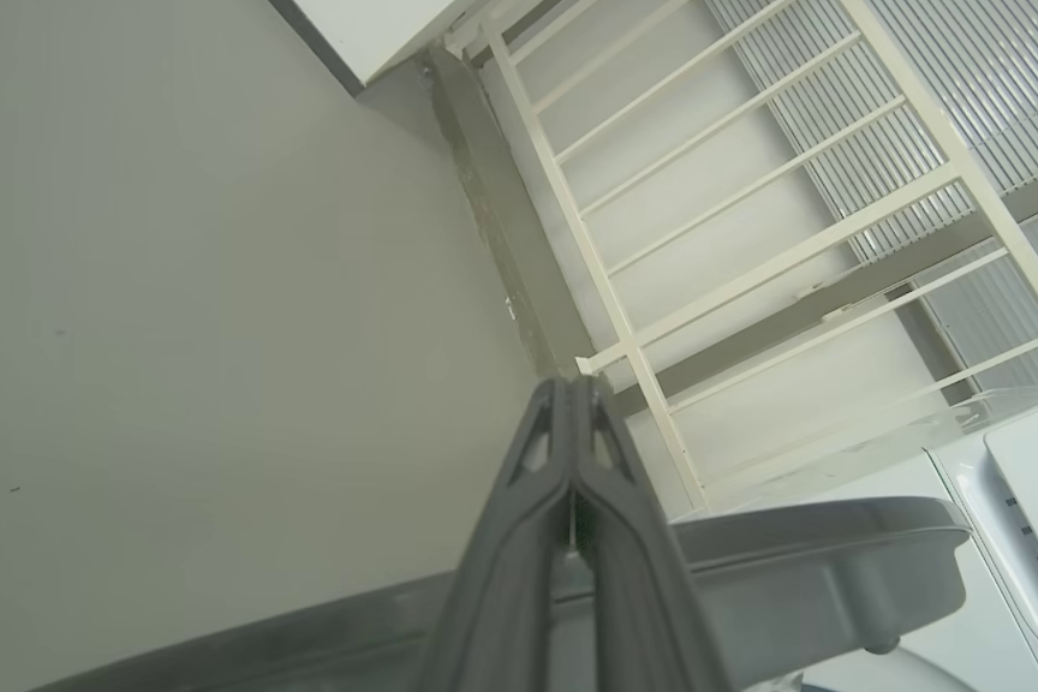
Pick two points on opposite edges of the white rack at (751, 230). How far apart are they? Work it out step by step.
Physical size: about 79.7 cm
Edge pixels: (611, 320), (941, 110)
Size in the image = sqrt((941 - 611)^2 + (320 - 110)^2) = 391 px
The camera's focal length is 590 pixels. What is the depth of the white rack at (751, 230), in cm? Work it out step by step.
Depth = focal length * physical size / size in the image = 590 * 79.7 / 391 = 120.3 cm
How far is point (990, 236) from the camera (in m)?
1.12
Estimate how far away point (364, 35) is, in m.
1.41
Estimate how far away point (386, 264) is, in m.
1.20
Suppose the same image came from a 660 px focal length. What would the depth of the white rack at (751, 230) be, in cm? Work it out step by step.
Depth = focal length * physical size / size in the image = 660 * 79.7 / 391 = 134.5 cm
